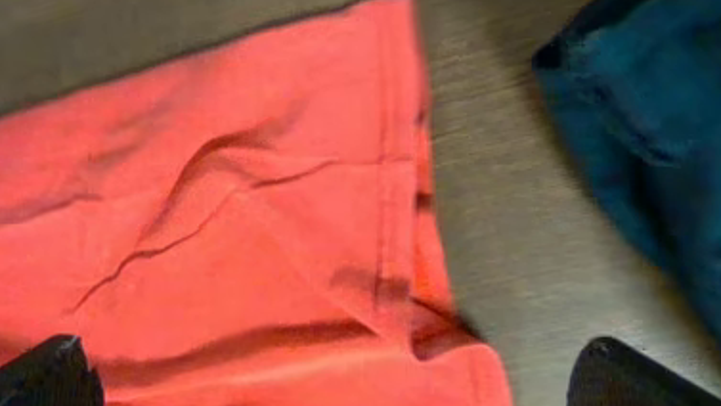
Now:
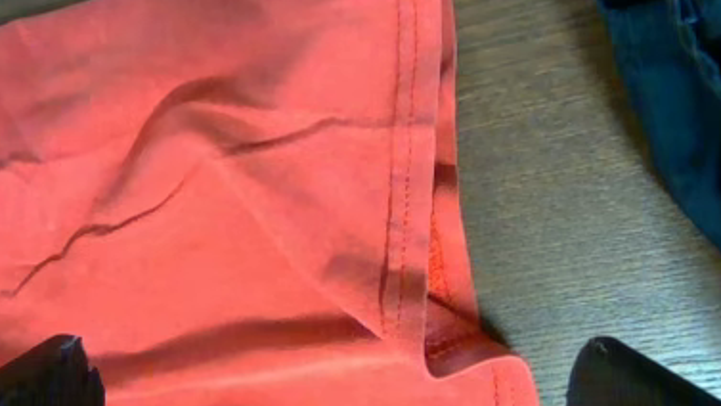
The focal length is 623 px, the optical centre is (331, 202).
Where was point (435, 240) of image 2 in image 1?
[418, 254]
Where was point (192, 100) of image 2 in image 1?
[222, 148]
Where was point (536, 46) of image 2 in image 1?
[491, 100]
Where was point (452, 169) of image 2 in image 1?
[429, 197]
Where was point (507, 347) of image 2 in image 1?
[481, 341]
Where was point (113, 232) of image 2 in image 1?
[157, 256]
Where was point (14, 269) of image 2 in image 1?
[74, 289]
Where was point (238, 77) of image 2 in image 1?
[259, 129]
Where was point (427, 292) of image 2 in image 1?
[412, 295]
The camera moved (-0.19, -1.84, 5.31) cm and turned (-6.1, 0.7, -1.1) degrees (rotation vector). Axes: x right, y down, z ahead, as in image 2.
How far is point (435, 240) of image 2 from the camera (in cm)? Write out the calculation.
Match in image 1: (418, 254)
Lens distortion: small
Corrected for the turn = (418, 254) rotated by (6.1, -0.7, 1.1) degrees = (410, 189)
Shift in y = 189 - 240 = -51 px
Pixels from centre = 189 - 202 = -13 px
Depth = (focal length × move down - pixels from centre × move ahead) / shift = (623 × (-1.84) - (-13) × 5.31) / (-51) = (-1146.32 - (-69.03)) / (-51) = -1077.29 / (-51) = 21.1 cm
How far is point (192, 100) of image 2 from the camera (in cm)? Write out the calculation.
Match in image 1: (222, 148)
Lens distortion: small
Corrected for the turn = (222, 148) rotated by (6.1, -0.7, 1.1) degrees = (214, 78)
Shift in x = 214 - 192 = 22 px
Pixels from centre = 214 - 331 = -117 px
Depth = (focal length × move right - pixels from centre × move ahead) / shift = (623 × (-0.19) - (-117) × 5.31) / 22 = (-118.37 - (-621.27)) / 22 = 502.9 / 22 = 22.9 cm
